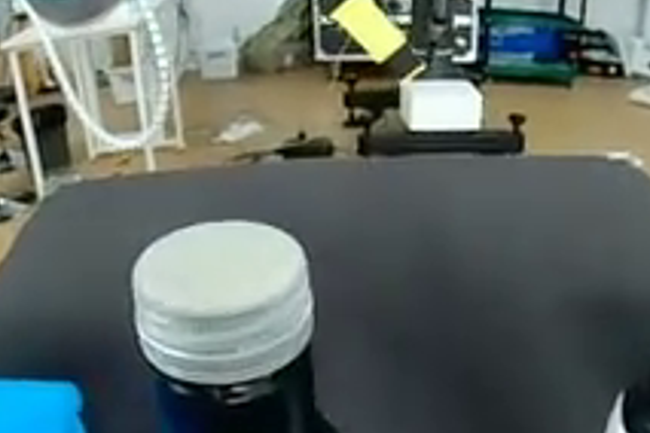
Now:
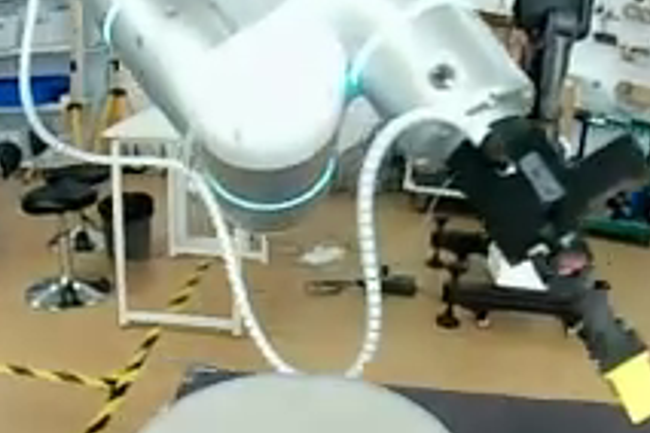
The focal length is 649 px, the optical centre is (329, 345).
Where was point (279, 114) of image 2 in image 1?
out of view
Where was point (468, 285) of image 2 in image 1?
[382, 135]
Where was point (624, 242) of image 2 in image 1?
[544, 84]
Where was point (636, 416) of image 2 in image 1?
[376, 55]
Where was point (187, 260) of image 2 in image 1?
[108, 159]
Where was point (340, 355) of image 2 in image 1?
hidden
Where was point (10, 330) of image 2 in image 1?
out of view
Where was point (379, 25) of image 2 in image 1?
out of view
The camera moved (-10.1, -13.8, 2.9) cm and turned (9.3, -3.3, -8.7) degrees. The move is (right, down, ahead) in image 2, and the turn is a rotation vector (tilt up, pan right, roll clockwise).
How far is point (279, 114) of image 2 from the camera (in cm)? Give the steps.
Match in image 1: out of view, so can't triangulate
Depth ≈ 37.8 cm
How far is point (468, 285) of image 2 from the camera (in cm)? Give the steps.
Match in image 1: (382, 135)
Lens distortion: too large to triangulate
Depth ≈ 247.9 cm
